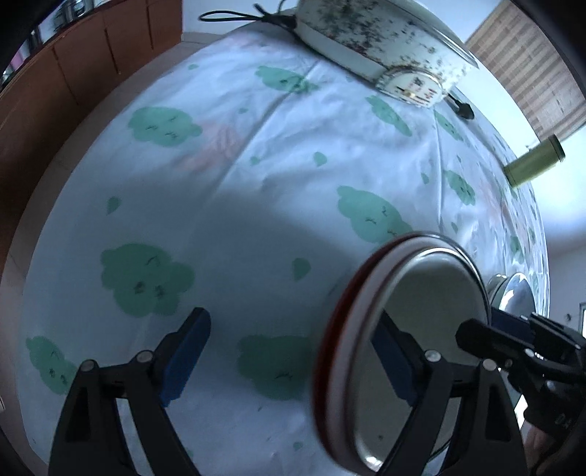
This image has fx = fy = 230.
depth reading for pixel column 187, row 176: 13.4 cm
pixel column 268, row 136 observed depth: 15.6 cm
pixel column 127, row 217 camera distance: 11.9 cm
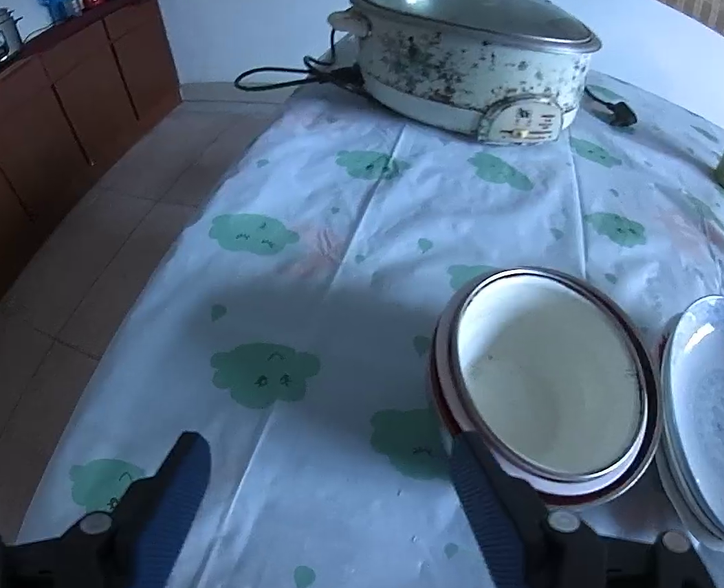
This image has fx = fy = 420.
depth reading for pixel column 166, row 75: 194.4 cm
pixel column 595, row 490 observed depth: 14.2 cm
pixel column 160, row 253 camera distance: 140.4 cm
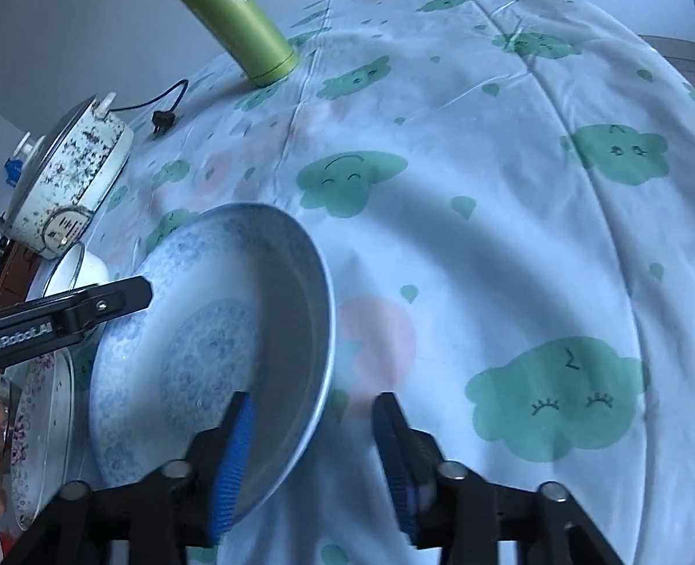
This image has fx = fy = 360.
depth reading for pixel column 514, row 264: 13.5 cm
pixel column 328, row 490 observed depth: 12.1 cm
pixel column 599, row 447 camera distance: 8.9 cm
